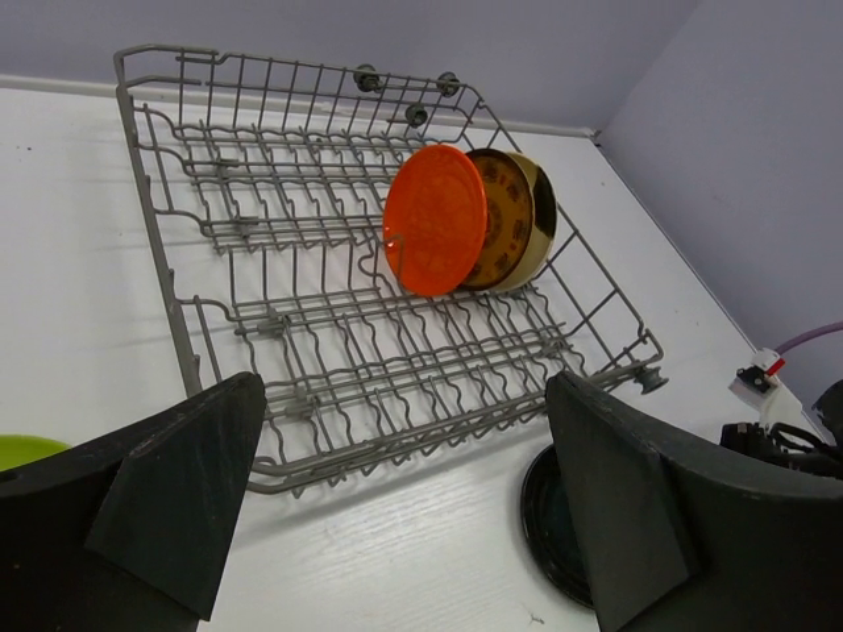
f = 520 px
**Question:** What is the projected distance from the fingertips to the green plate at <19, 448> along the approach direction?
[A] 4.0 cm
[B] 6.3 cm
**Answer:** B

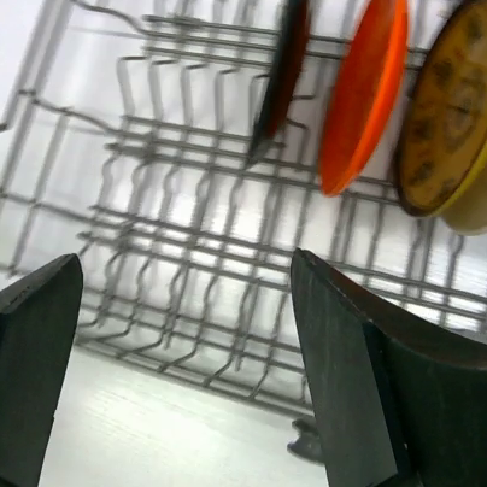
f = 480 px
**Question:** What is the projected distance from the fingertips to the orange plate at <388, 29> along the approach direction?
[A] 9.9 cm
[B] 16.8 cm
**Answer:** B

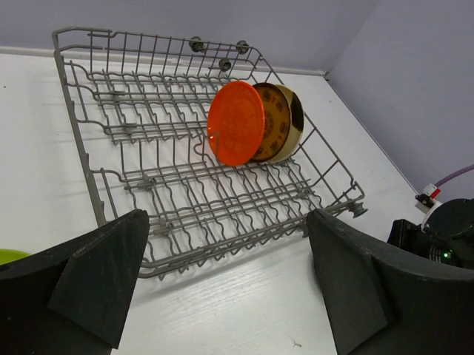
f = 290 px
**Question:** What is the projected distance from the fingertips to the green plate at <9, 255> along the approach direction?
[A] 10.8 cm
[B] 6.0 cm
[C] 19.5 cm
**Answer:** B

